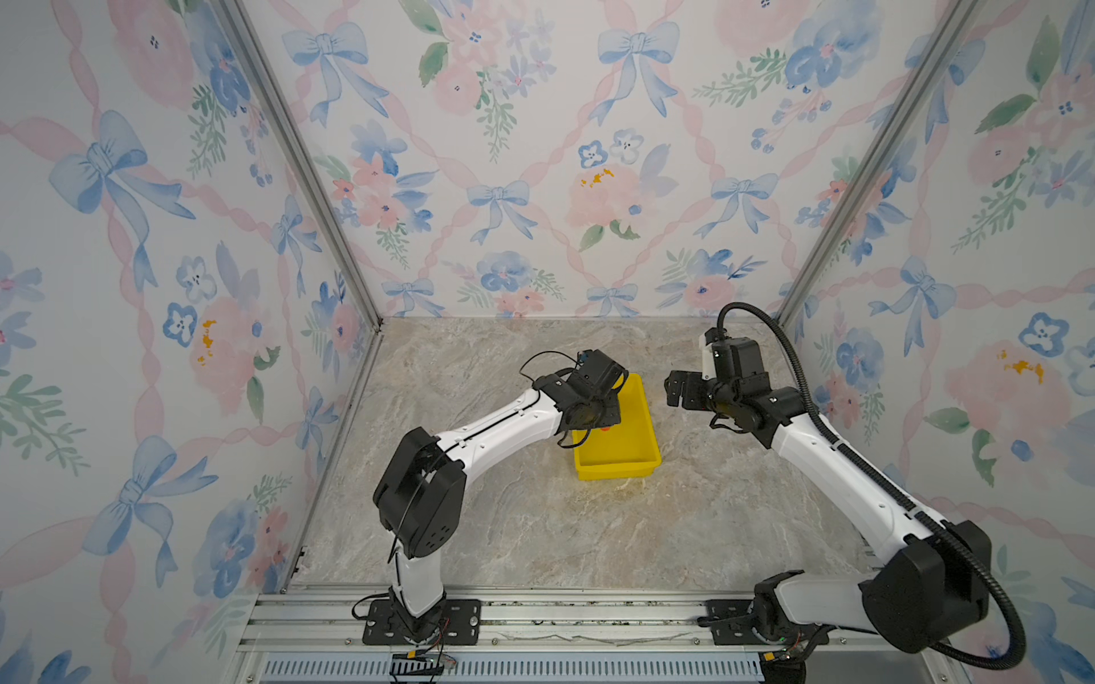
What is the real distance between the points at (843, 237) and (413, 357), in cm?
110.7
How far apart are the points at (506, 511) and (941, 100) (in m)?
1.109
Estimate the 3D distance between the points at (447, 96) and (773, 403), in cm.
79.6
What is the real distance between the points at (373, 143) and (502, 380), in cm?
59.3
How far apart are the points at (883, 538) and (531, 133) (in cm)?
87.7
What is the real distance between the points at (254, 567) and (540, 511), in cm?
53.0
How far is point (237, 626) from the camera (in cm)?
74.7
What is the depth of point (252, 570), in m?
0.762
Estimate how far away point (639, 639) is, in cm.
74.0
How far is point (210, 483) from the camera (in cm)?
65.6
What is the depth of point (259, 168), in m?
0.788
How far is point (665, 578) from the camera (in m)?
0.803
